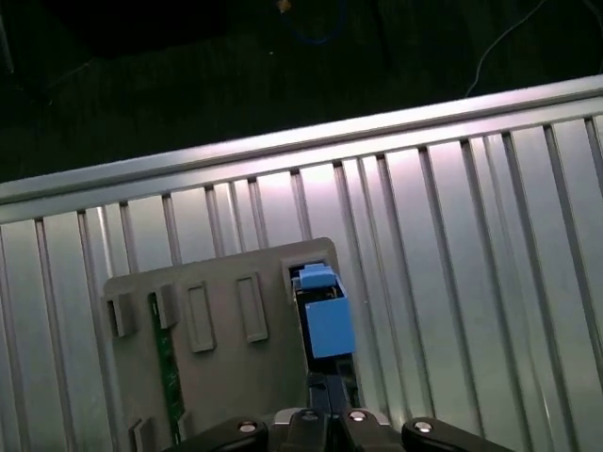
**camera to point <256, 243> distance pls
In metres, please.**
around 0.333 metres

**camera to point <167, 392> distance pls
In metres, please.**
around 0.298 metres

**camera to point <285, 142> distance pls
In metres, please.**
around 0.337 metres

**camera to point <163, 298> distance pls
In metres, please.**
around 0.302 metres

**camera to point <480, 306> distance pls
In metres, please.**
around 0.332 metres

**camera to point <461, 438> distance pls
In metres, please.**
around 0.102 metres

